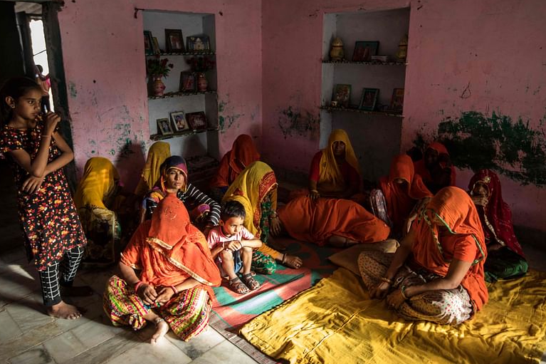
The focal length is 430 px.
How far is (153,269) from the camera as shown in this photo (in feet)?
9.63

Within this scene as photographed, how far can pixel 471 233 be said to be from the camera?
9.16 feet

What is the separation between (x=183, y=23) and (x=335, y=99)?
7.75 ft

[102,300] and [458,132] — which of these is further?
[458,132]

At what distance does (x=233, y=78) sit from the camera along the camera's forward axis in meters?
6.29

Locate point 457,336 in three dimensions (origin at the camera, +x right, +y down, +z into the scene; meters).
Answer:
(1.19, 1.00, 2.79)

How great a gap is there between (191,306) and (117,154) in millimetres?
2976

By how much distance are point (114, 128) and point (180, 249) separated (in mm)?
2772

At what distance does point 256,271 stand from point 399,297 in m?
1.24

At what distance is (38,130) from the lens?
2724 mm

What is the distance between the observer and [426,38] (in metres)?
4.71

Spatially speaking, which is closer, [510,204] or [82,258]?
[82,258]

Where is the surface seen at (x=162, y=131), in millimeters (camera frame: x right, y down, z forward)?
(-1508, -691, 5910)

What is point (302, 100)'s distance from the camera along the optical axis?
6.18 metres

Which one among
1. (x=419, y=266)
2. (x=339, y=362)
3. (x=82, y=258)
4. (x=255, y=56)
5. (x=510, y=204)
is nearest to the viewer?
(x=339, y=362)

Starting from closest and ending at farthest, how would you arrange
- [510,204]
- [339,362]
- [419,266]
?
1. [339,362]
2. [419,266]
3. [510,204]

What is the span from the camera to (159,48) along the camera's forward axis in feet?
18.9

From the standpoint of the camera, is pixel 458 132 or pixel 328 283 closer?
pixel 328 283

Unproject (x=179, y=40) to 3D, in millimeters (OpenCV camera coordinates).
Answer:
(-1287, -1930, 5921)

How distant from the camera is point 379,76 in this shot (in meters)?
5.59

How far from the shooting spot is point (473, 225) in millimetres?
2839

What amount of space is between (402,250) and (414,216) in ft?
3.36

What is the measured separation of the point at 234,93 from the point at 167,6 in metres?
1.54
